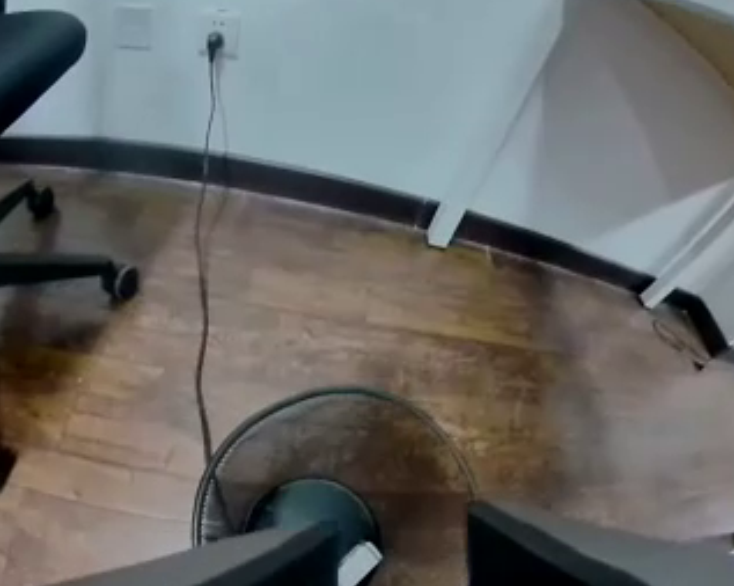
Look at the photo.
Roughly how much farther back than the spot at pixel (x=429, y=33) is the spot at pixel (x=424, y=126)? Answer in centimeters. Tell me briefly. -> About 15.0 cm further away.
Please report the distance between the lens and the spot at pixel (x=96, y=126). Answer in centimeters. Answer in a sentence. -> That's 73.5 cm.
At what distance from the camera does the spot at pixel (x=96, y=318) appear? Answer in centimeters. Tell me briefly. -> 55.4 cm from the camera.
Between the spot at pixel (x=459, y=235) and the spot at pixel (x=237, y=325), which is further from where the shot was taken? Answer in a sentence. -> The spot at pixel (x=459, y=235) is more distant.
